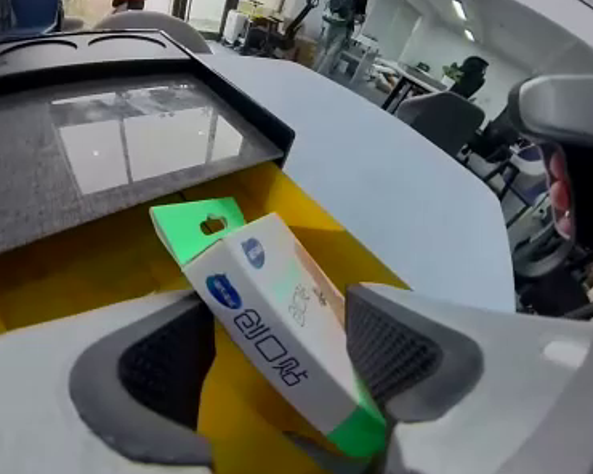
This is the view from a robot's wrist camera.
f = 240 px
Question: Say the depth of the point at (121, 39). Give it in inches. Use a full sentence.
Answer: Seen from the camera, the point at (121, 39) lies at a depth of 6.6in.

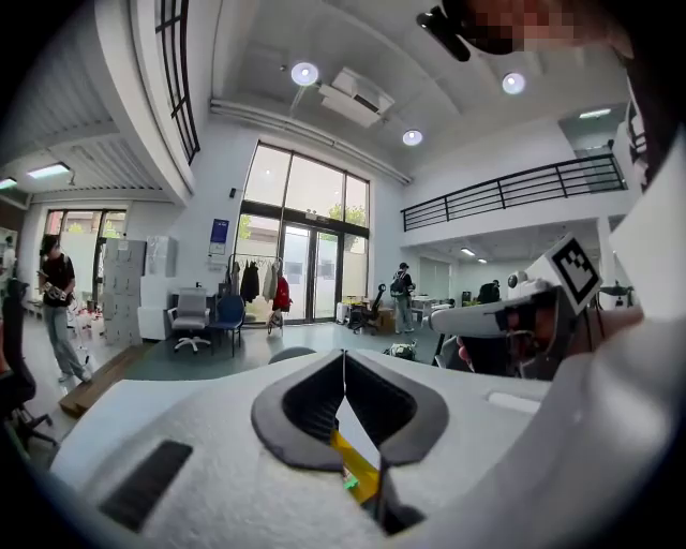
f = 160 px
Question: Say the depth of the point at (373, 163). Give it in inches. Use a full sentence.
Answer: Seen from the camera, the point at (373, 163) lies at a depth of 180.0in.

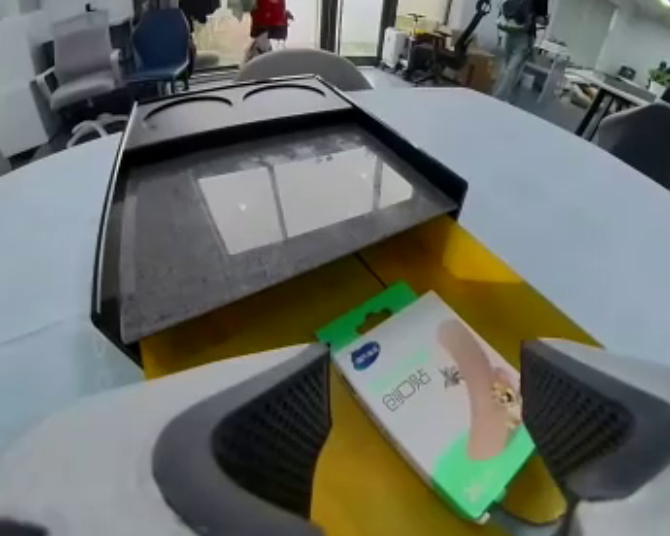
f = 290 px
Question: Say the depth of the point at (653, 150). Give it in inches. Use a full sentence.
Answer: Seen from the camera, the point at (653, 150) lies at a depth of 24.5in.

